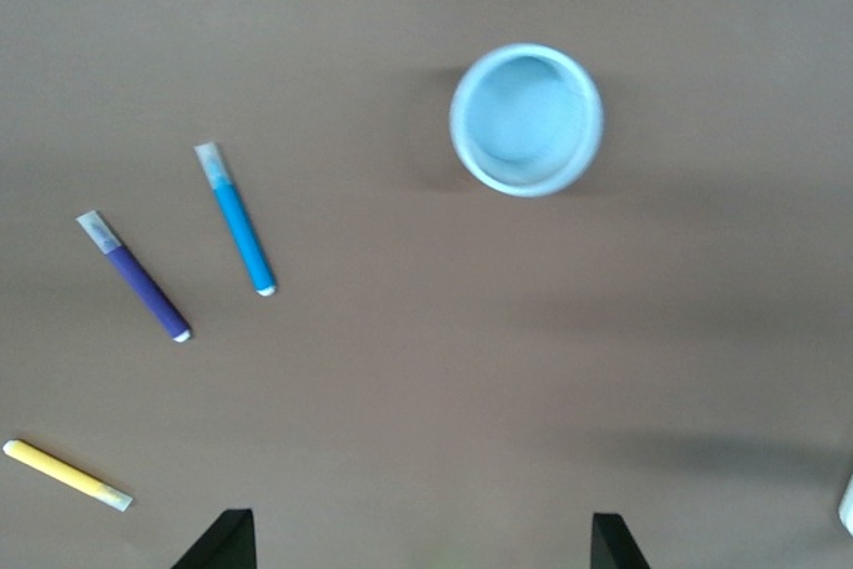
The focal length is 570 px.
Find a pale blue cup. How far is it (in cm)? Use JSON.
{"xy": [524, 118], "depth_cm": 44.3}
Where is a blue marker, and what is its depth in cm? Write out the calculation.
Position in the image: (238, 220)
Edges: (205, 144), (270, 295)
Size in pixels = √((270 − 205)² + (295 − 144)²) = 164 px
Real size ≈ 13.3 cm
Depth = focal length × real size ÷ size in pixels = 570 × 13.3 ÷ 164 = 46.2 cm
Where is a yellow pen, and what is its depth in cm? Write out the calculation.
Position in the image: (65, 473)
Edges: (7, 443), (129, 506)
Size in pixels = √((129 − 7)² + (506 − 443)²) = 137 px
Real size ≈ 13.4 cm
Depth = focal length × real size ÷ size in pixels = 570 × 13.4 ÷ 137 = 55.8 cm
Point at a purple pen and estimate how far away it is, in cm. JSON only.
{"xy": [133, 275], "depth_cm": 49.6}
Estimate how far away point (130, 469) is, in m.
0.60
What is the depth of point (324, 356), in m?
0.54
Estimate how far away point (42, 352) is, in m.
0.54
